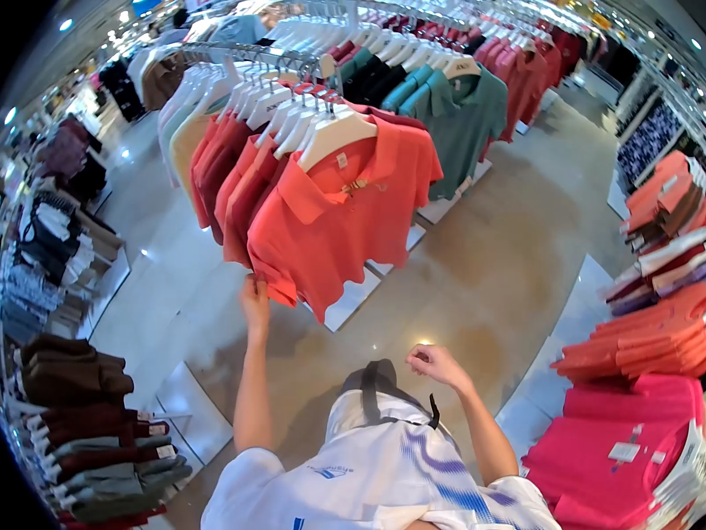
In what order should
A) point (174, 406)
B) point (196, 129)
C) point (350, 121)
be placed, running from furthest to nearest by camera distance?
point (174, 406)
point (196, 129)
point (350, 121)

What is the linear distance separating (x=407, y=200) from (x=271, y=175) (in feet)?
1.131

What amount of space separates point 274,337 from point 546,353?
5.605ft

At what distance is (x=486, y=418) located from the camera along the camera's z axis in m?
0.382

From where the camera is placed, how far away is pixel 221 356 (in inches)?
60.93

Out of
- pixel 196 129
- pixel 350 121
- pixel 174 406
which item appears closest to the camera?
pixel 350 121

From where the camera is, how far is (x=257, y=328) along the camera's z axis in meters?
0.460

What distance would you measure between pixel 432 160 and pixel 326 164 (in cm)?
24.5

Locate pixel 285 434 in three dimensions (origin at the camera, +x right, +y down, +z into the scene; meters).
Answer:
(-0.412, 0.954, 1.293)

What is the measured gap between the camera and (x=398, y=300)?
1581mm

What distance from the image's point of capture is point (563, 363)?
2.605 feet

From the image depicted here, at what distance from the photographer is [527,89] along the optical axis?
33.05 inches

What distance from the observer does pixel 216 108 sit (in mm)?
563

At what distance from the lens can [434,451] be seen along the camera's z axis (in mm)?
354

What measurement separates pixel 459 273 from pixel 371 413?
1285 millimetres

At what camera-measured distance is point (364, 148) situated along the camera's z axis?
44.9 centimetres

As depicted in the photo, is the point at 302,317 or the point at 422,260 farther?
the point at 422,260

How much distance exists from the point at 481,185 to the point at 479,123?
1539 millimetres

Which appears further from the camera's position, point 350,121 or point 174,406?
point 174,406

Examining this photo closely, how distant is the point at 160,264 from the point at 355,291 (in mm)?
1746

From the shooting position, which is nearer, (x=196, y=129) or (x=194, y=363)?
(x=196, y=129)

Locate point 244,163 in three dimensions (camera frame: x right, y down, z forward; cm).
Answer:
(-19.4, -17.7, 42.8)

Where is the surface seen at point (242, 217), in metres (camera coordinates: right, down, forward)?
(-0.189, -0.080, 0.431)
